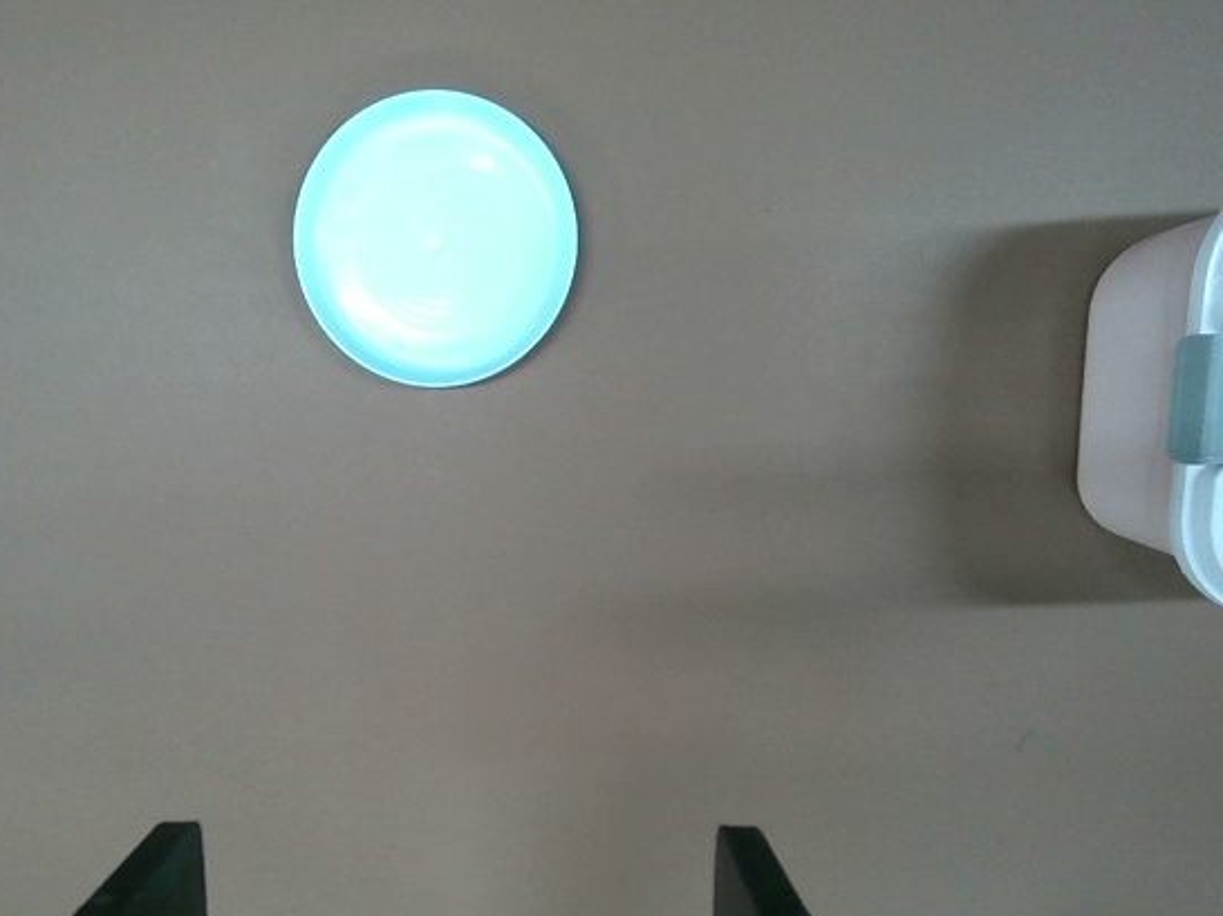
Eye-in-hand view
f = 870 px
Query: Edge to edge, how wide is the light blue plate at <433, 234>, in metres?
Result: 0.185 m
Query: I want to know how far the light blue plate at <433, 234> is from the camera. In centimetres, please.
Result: 56.9 cm
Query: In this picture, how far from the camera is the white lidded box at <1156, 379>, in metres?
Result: 0.481 m
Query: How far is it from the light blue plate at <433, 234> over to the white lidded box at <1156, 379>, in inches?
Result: 17.2 in
